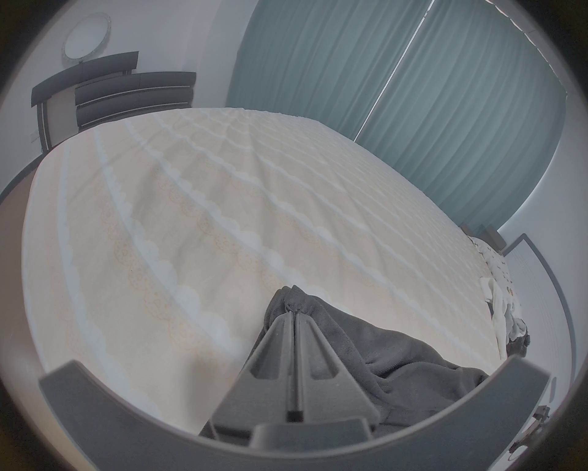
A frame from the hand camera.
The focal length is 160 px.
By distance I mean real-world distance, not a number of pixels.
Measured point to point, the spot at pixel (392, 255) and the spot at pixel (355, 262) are 0.097 m apart.
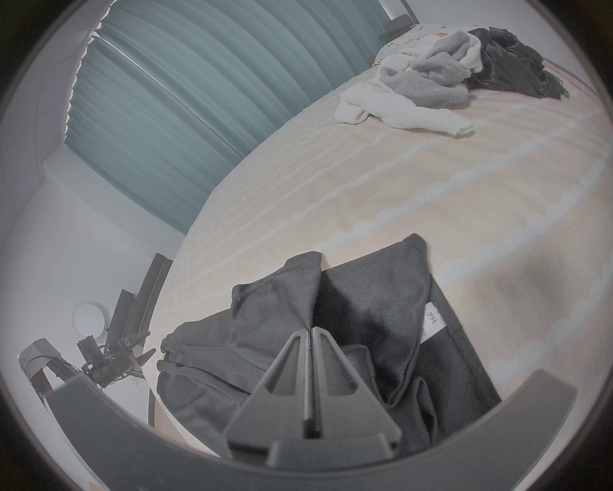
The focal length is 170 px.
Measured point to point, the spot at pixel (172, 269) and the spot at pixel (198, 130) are 1.226 m apart.
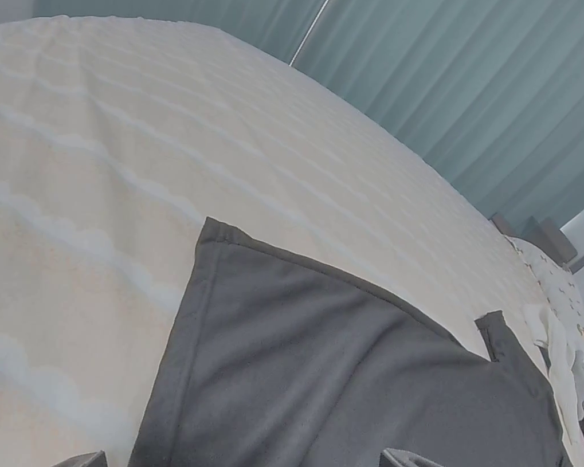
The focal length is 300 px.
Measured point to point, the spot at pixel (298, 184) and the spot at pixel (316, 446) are 0.269 m apart.
